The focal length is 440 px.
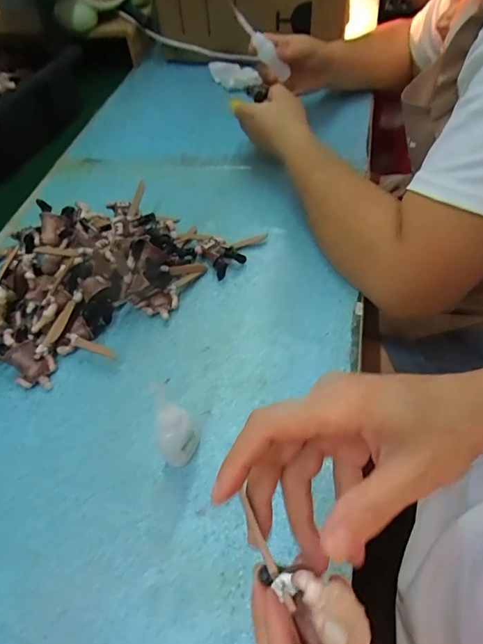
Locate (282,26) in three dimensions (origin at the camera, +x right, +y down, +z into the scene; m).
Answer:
(0.065, -0.467, 0.692)

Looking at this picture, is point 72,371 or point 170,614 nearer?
point 170,614

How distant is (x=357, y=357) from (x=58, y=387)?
0.270 m

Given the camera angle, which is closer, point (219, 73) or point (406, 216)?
point (406, 216)

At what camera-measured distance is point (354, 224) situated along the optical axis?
0.411 metres

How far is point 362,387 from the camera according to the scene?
0.628 feet

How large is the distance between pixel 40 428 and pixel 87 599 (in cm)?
13.8

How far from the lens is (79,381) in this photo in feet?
1.305

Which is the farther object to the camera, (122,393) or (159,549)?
(122,393)

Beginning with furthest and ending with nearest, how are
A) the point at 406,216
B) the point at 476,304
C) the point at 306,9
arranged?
the point at 306,9
the point at 476,304
the point at 406,216

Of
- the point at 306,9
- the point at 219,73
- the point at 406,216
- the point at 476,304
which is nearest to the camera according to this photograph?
the point at 406,216

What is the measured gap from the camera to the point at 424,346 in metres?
0.592

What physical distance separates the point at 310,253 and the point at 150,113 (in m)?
0.365

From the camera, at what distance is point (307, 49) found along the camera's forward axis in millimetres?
590

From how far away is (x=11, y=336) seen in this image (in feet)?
1.349

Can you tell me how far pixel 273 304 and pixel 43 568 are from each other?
28.8 cm

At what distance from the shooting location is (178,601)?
29.0 cm

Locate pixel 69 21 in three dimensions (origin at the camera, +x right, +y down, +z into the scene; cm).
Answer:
(-28.9, -50.5, 73.9)

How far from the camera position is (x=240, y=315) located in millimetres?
438

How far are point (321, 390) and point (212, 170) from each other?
18.22 inches

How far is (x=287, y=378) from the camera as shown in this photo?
15.33 inches

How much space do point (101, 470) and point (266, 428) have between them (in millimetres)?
212

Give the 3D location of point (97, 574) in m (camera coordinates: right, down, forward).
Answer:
(-0.099, 0.173, 0.303)
